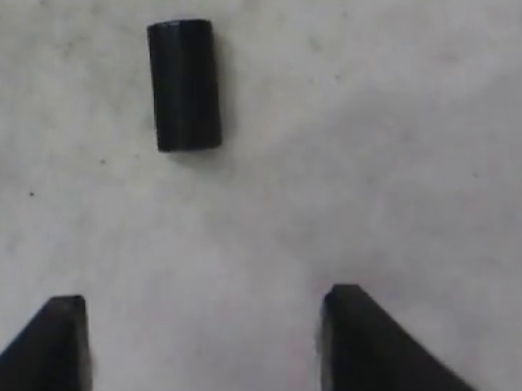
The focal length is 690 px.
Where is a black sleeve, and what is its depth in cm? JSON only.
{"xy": [185, 84], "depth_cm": 18.6}
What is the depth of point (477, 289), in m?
0.193
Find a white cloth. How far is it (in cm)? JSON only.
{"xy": [448, 41], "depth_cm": 19.3}
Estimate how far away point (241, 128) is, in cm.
19.8
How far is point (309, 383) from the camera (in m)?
0.198
